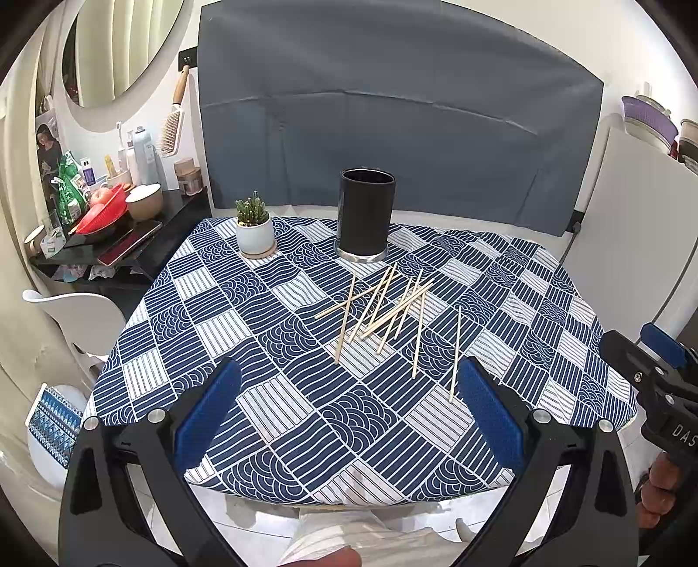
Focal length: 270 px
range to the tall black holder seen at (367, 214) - 475 mm.
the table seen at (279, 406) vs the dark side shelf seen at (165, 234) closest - The table.
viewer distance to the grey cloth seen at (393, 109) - 537 mm.
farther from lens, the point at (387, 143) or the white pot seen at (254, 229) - The point at (387, 143).
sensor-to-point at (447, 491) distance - 222 mm.
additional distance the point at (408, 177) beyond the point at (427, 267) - 118 mm.
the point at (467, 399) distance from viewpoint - 97 mm.
